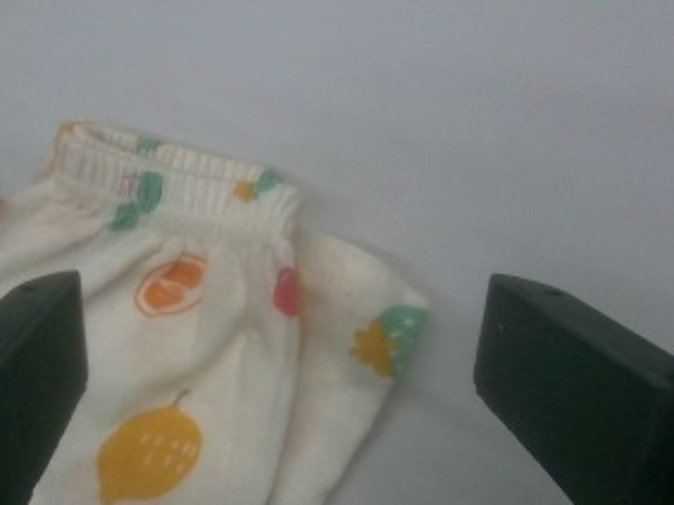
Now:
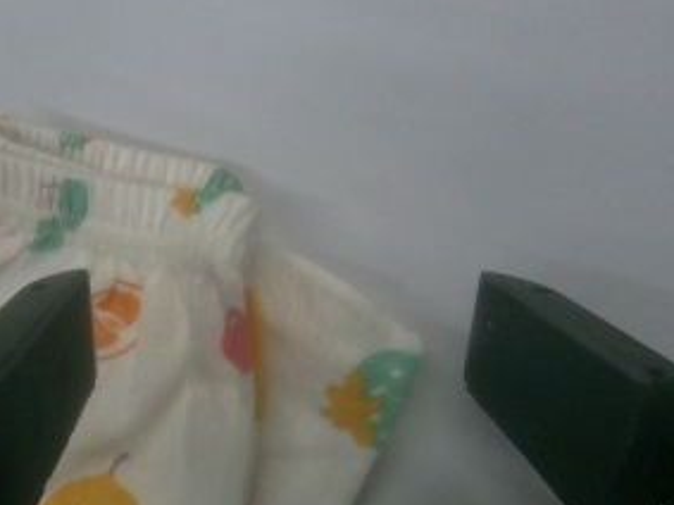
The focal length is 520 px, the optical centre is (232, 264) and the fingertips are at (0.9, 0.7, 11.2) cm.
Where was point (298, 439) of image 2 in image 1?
[330, 374]
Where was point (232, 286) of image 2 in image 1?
[284, 252]
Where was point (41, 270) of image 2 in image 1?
[116, 246]
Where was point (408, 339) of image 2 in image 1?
[418, 297]
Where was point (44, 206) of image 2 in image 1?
[124, 193]
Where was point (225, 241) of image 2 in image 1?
[278, 219]
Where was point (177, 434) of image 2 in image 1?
[231, 373]
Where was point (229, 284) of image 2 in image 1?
[282, 251]
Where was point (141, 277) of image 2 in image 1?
[205, 250]
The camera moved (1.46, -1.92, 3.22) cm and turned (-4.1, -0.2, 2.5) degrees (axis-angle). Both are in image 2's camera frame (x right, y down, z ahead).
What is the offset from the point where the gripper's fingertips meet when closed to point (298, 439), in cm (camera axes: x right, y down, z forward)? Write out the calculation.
In image 1: (330, 374)
Lens distortion: small
Without the rotation = (330, 374) rotated by (4.1, 0.2, -2.5) degrees = (335, 331)
Parallax in y = 331 - 439 = -108 px
Pixels from centre = 331 - 264 = 67 px
Depth = (focal length · move down - pixels from centre · move ahead) / parallax = (520 · (-1.92) - 67 · 3.22) / (-108) = (-998.4 - 215.74) / (-108) = -1214.14 / (-108) = 11.2 cm
Right of the camera = (x - centre x) · depth / focal length = (298 - 232) · 11.2 / 520 = 1.4 cm
Down from the camera = (y - centre y) · depth / focal length = (439 - 264) · 11.2 / 520 = 3.8 cm
From the fingertips = (right, down, depth) - fingertips = (1.4, 3.8, 11.2) - (0.9, 0.7, 11.2) = (0.5, 3.1, 0.0) cm
Is that point where the fingertips would close? no
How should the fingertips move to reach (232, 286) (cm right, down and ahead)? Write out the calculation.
In image 1: (284, 252)
Lens distortion: small
Without the rotation = (284, 252) rotated by (4.1, 0.2, -2.5) degrees = (285, 212)
Parallax in y = 212 - 286 = -74 px
Pixels from centre = 212 - 264 = -52 px
Depth = (focal length · move down - pixels from centre · move ahead) / parallax = (520 · (-1.92) - (-52) · 3.22) / (-74) = (-998.4 - (-167.44)) / (-74) = -830.96 / (-74) = 11.2 cm
Right of the camera = (x - centre x) · depth / focal length = (232 - 232) · 11.2 / 520 = 0.0 cm
Down from the camera = (y - centre y) · depth / focal length = (286 - 264) · 11.2 / 520 = 0.5 cm
From the fingertips = (right, down, depth) - fingertips = (0.0, 0.5, 11.2) - (0.9, 0.7, 11.2) = (-0.9, -0.2, 0.0) cm
Is that point where the fingertips would close? yes
